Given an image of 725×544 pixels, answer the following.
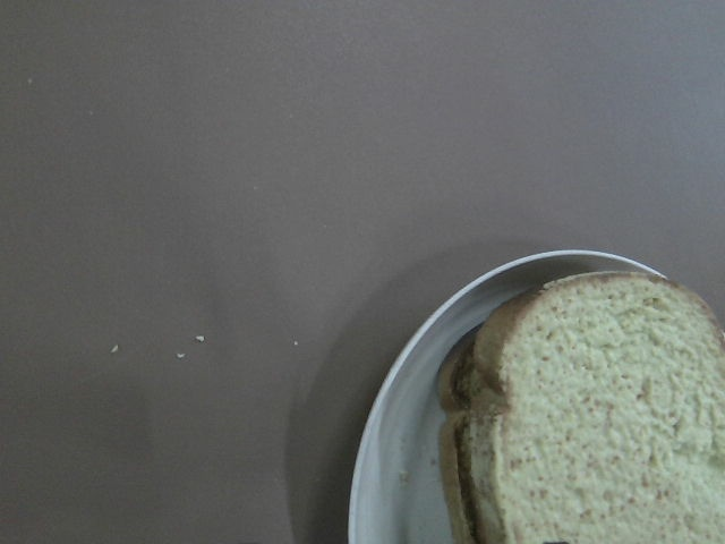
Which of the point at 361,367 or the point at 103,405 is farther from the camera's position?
the point at 361,367

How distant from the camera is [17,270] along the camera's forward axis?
14.9cm

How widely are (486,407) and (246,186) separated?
0.104 m

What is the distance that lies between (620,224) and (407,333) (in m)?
0.106

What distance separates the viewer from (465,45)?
0.666 feet

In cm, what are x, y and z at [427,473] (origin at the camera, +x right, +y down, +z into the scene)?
(2.2, 6.8, 18.0)

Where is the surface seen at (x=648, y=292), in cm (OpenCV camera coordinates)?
(10.2, 0.6, 18.7)

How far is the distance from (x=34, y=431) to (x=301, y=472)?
7.8 centimetres

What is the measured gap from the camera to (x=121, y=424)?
0.506 feet

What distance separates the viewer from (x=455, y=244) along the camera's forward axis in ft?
0.637

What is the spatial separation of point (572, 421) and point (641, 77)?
0.517ft

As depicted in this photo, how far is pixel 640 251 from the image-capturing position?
22.2 cm

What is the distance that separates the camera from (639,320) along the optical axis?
184mm

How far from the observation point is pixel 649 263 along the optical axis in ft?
0.729

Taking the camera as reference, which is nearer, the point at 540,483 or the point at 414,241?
the point at 540,483

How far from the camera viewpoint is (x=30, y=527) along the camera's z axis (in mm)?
144

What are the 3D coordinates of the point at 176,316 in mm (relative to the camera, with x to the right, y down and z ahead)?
(-57, 13, 161)

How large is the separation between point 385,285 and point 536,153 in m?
0.084

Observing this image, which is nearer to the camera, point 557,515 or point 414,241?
point 557,515

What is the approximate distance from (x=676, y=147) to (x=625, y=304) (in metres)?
0.096

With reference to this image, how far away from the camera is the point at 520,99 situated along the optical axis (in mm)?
209
